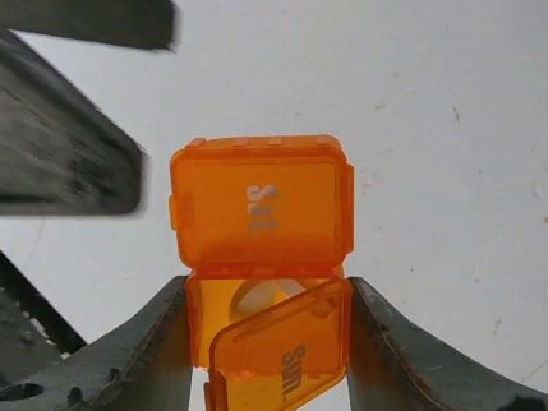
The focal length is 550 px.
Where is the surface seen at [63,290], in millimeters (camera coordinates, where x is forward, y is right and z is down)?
(329, -127, 52)

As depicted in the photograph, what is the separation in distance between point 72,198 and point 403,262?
0.223 meters

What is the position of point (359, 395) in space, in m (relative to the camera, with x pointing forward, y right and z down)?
(0.112, 0.018, 0.039)

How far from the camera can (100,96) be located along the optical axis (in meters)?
0.311

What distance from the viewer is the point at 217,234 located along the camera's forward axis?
4.86 inches

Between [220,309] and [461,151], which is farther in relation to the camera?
[461,151]

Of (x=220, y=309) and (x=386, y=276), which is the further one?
(x=386, y=276)

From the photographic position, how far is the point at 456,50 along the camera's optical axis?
27.0 centimetres

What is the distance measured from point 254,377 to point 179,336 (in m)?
0.018

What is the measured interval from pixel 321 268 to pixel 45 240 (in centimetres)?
25.4

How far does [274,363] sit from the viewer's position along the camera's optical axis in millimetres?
114

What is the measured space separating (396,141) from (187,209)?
7.11 inches

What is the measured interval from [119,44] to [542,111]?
205mm

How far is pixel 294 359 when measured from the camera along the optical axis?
0.116 m

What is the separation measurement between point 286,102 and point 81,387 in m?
0.232

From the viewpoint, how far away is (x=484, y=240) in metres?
0.277

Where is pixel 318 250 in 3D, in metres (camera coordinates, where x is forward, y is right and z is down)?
(0.122, 0.010, 0.010)

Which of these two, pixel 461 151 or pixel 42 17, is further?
pixel 461 151

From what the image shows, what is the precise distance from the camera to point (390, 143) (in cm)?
28.1

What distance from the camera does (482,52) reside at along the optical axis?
0.267 metres

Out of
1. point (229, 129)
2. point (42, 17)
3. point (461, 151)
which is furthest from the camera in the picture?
point (229, 129)

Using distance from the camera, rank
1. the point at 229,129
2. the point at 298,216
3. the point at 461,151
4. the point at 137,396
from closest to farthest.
the point at 137,396, the point at 298,216, the point at 461,151, the point at 229,129

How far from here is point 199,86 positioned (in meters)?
0.299
